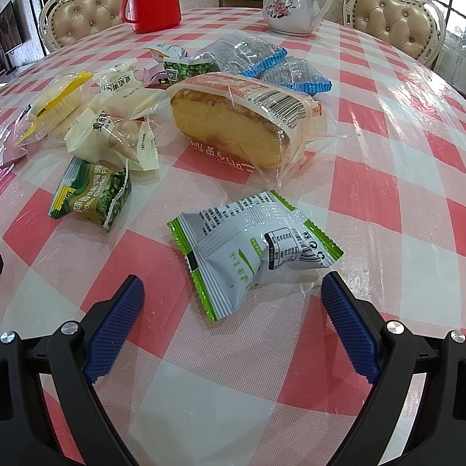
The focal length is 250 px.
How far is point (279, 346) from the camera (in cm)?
10.1
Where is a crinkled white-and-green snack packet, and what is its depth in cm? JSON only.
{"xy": [235, 246], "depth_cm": 10.5}
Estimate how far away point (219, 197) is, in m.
0.154
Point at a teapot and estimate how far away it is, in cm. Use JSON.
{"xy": [291, 7], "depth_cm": 35.5}
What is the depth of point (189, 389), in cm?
8.9
